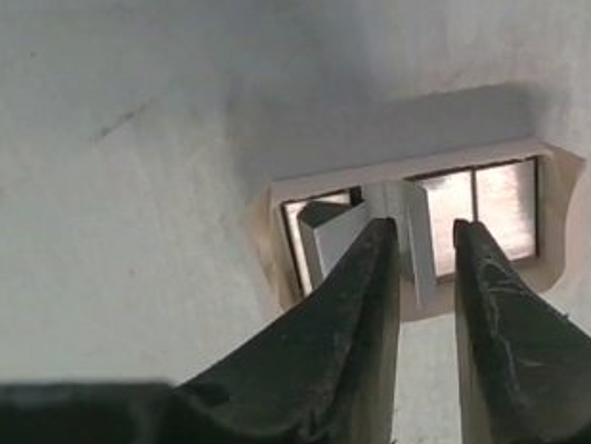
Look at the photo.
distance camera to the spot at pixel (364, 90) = 15.2 centimeters.
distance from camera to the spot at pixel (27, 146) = 15.5 centimeters.
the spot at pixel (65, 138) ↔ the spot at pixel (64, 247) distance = 2.5 centimeters.
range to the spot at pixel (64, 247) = 16.9 centimeters.
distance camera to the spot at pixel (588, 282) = 18.6 centimeters.
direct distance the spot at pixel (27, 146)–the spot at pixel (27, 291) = 3.4 centimeters.
